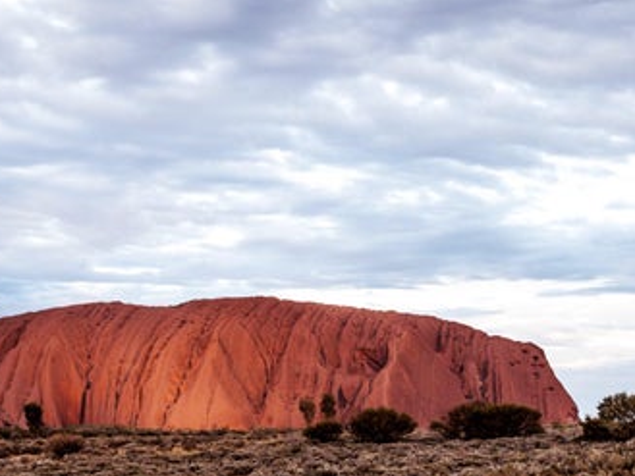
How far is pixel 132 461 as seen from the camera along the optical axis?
2614cm

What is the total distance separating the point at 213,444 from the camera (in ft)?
131

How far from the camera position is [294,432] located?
5609 centimetres

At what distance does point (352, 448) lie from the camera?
31.5 metres

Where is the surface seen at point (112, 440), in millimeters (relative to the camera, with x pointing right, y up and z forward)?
(-10346, -10286, 42829)

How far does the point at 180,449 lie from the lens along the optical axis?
35.0m

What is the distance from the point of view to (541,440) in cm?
3074

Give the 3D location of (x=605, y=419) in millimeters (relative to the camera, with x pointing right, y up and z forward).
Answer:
(11208, -7141, 33646)

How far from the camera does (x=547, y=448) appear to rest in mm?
25186

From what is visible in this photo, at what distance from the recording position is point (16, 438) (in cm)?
4731

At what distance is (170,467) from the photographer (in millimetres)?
23778
